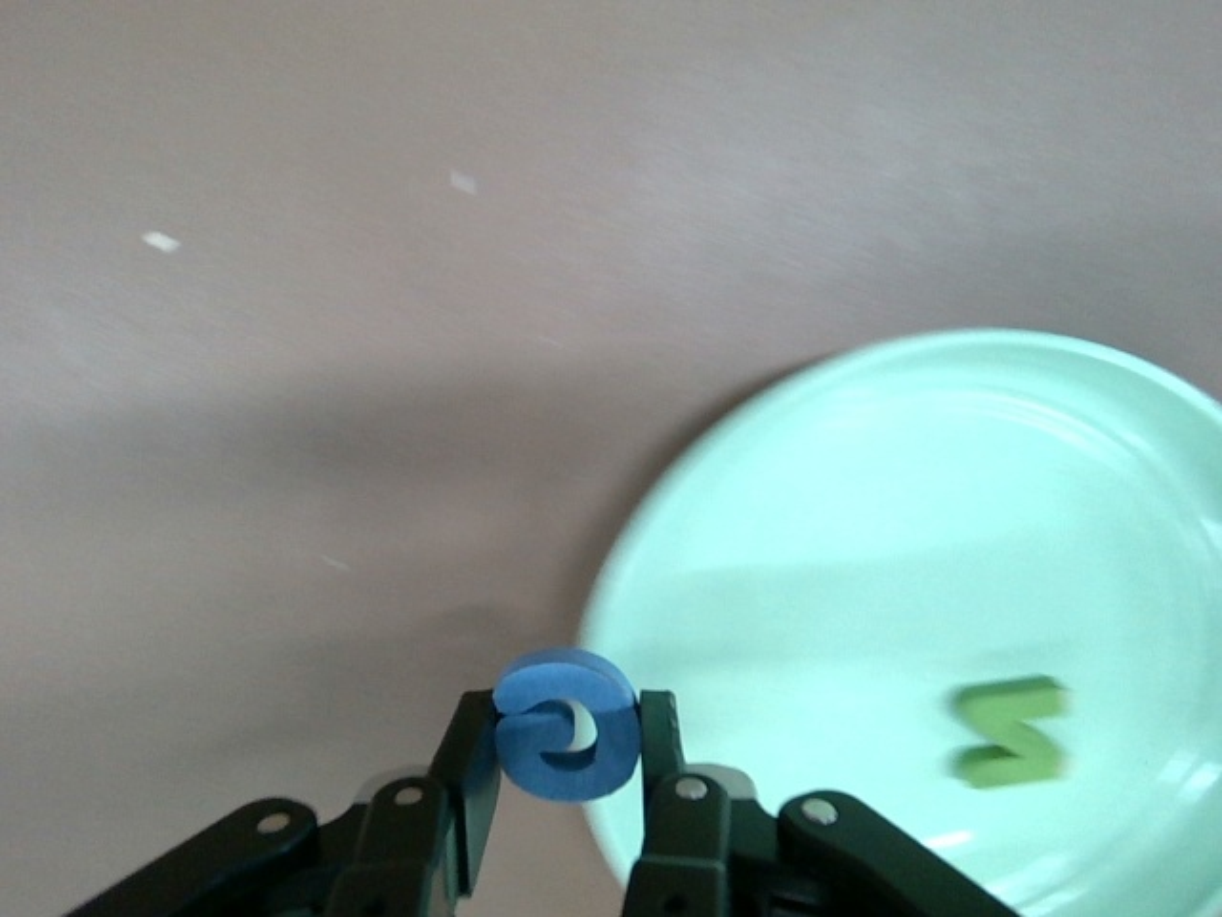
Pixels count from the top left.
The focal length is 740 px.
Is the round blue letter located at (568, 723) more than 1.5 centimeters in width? yep
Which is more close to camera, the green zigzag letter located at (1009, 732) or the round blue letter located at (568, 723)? the round blue letter
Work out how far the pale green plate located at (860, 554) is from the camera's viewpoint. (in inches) 8.1 inches
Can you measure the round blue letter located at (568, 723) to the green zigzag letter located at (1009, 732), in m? 0.142 meters
